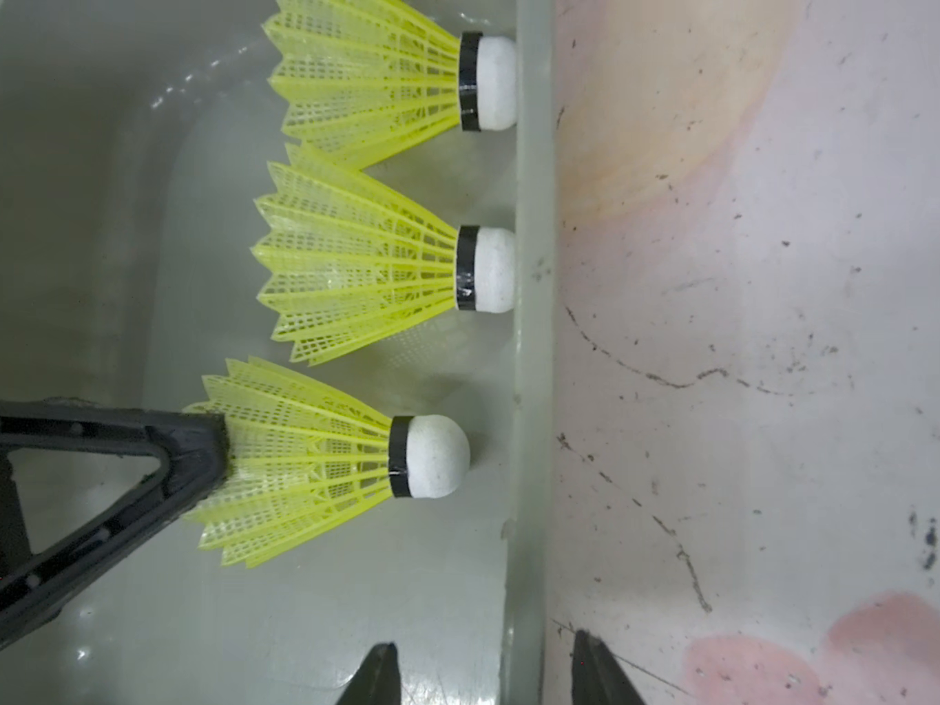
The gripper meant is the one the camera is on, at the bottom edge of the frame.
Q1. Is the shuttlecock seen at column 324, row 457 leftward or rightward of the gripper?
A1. Hmm, left.

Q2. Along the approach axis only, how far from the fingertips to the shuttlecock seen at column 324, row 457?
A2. Around 5.2 cm to go.

